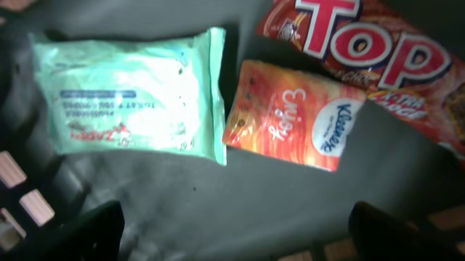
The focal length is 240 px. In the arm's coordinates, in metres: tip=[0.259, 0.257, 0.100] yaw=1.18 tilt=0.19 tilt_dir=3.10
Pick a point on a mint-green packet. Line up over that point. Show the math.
Mint-green packet: pixel (131, 91)
Spot straight below the gripper: (240, 146)
Offset right in the picture ≈ -0.067 m
Offset up in the picture ≈ 0.042 m
Picture right, in the arm's axes = (cos(yaw), sin(yaw)) = (cos(1.18), sin(1.18)) = (0.381, 0.925)
Picture up, in the arm's axes = (-sin(yaw), cos(yaw)) = (-0.925, 0.381)
Move = offset right × picture right + offset up × picture up = -0.067 × (0.381, 0.925) + 0.042 × (-0.925, 0.381) = (-0.064, -0.046) m
New position = tip + move = (0.259, 0.257) + (-0.064, -0.046) = (0.195, 0.211) m
Length of the move = √((-0.064)² + (-0.046)²) = 0.079 m
Lined up before moving (within 0.02 m)? 0.079 ≥ 0.02, so no
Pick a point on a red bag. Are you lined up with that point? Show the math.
Red bag: pixel (351, 32)
Spot straight below the gripper: (240, 146)
Offset right in the picture ≈ 0.061 m
Offset up in the picture ≈ 0.076 m
Picture right, in the arm's axes = (cos(yaw), sin(yaw)) = (cos(1.18), sin(1.18)) = (0.381, 0.925)
Picture up, in the arm's axes = (-sin(yaw), cos(yaw)) = (-0.925, 0.381)
Move = offset right × picture right + offset up × picture up = 0.061 × (0.381, 0.925) + 0.076 × (-0.925, 0.381) = (-0.047, 0.085) m
New position = tip + move = (0.259, 0.257) + (-0.047, 0.085) = (0.212, 0.342) m
Length of the move = √((-0.047)² + 0.085²) = 0.097 m
Lined up (within 0.02 m)? 0.097 ≥ 0.02, so no
